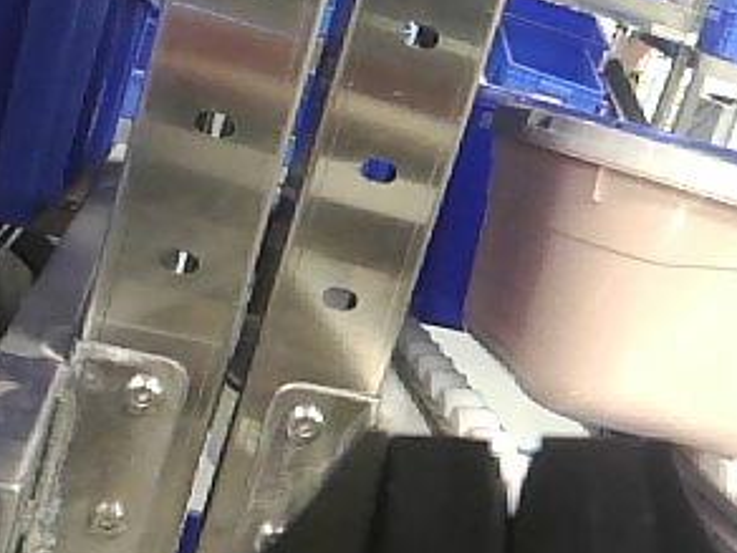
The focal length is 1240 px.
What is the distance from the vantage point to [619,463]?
10.4 centimetres

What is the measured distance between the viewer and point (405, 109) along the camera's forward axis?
438 millimetres

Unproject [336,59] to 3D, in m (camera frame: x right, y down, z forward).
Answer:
(-0.011, -0.076, 0.435)

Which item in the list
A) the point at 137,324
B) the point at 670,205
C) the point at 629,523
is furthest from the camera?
the point at 670,205

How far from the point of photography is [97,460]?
0.44 m

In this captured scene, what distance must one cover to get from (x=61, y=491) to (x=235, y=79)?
15.4 cm

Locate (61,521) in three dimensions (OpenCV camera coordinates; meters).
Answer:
(-0.104, 0.084, 0.442)

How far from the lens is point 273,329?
0.46m

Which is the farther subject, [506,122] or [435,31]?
[506,122]

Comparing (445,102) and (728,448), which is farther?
(728,448)

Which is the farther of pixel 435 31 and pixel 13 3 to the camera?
pixel 13 3

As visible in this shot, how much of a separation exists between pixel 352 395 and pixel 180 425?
0.07 metres

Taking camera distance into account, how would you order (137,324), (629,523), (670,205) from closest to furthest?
(629,523)
(137,324)
(670,205)

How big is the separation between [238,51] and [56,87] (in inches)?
13.69

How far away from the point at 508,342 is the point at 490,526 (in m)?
0.61

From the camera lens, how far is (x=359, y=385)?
0.47m

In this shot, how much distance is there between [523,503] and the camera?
102mm

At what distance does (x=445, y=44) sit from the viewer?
423mm

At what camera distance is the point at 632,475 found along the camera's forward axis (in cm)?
10.3

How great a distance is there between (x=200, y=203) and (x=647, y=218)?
29.1 cm

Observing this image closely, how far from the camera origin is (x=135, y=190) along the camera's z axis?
41.1cm

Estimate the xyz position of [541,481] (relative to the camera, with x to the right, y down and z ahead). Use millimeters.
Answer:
(14, 17, 103)

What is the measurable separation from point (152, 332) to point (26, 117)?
1.112 ft
